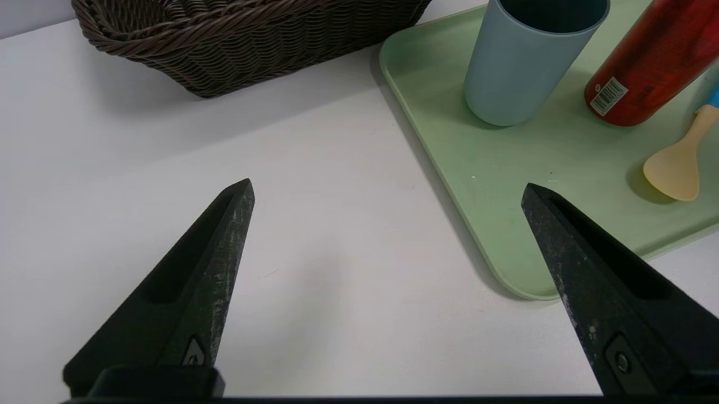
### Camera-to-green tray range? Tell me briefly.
Maybe 29.0 cm.

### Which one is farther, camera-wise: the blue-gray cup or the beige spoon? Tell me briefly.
The beige spoon.

